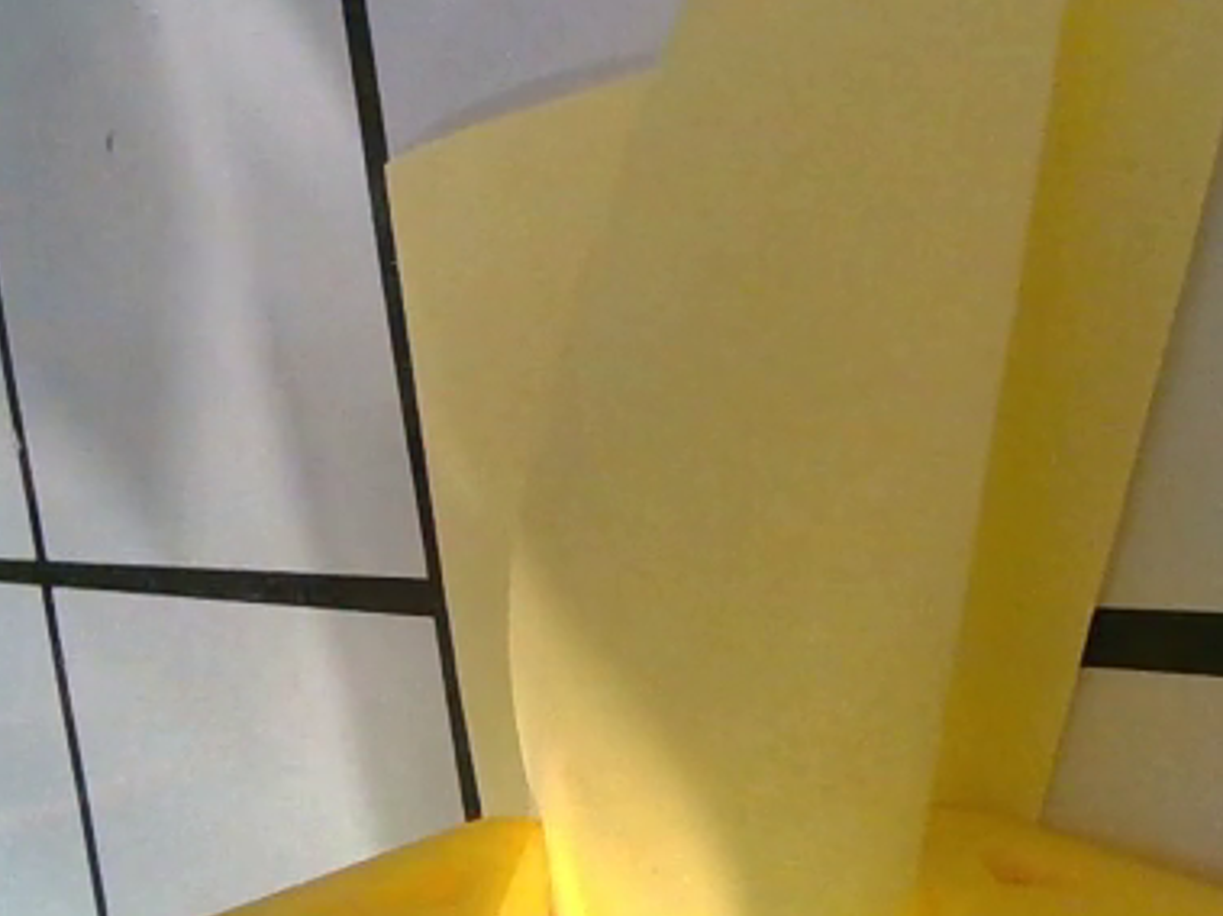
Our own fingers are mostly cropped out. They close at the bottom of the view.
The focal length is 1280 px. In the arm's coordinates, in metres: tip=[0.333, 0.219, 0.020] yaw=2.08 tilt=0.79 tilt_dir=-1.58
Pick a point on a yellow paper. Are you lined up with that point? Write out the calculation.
Yellow paper: at (756, 478)
Where the gripper would land, going straight down: (714, 880)
Gap right in the image ~ 0.004 m
Gap up in the image ~ 0.030 m
Image right, in the arm's axes = (cos(yaw), sin(yaw)) = (cos(2.08), sin(2.08)) = (-0.487, 0.873)
Image up, in the arm's axes = (-sin(yaw), cos(yaw)) = (-0.873, -0.487)
Move = gap right * image right + gap up * image up = 0.004 * (-0.487, 0.873) + 0.030 * (-0.873, -0.487) = (-0.028, -0.011) m
Goal = tip + move = (0.333, 0.219) + (-0.028, -0.011) = (0.305, 0.208) m
Length of the move = sqrt((-0.028)**2 + (-0.011)**2) = 0.030 m
Lined up (within 0.02 m)? 0.030 >= 0.02, so no
